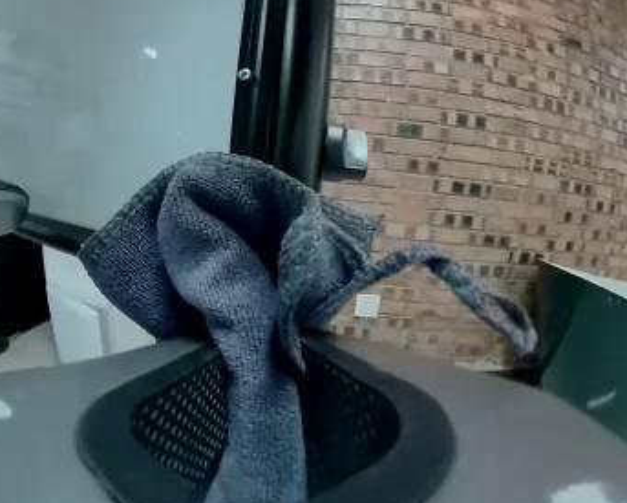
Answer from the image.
Give the depth of the spot at (384, 132) relative to the camera.
A: 11.2 inches
B: 33.2 inches
C: 19.3 inches
B: 33.2 inches
Estimate depth: the brick wall located at (520, 101).
A: 15.2 inches
B: 30.7 inches
C: 62.0 inches
B: 30.7 inches
Tell me the distance from the camera to the spot at (386, 63).
A: 30.4 inches
B: 91.2 inches
C: 52.6 inches
D: 158.1 inches
A: 30.4 inches
So how far away from us is the spot at (487, 13) in this picture?
A: 54.9 inches
B: 27.0 inches
B: 27.0 inches
Please tell me the depth of the spot at (141, 251) as seen from the camera.
A: 1.6 inches
B: 5.1 inches
C: 3.5 inches
D: 2.4 inches
C: 3.5 inches
quick check: the spot at (435, 55) or the spot at (485, 242) closer to cam?
A: the spot at (485, 242)
B: the spot at (435, 55)
B: the spot at (435, 55)
How far away from the viewer does the spot at (393, 0) sit?
A: 27.4 inches
B: 124.1 inches
C: 12.9 inches
D: 58.4 inches
A: 27.4 inches
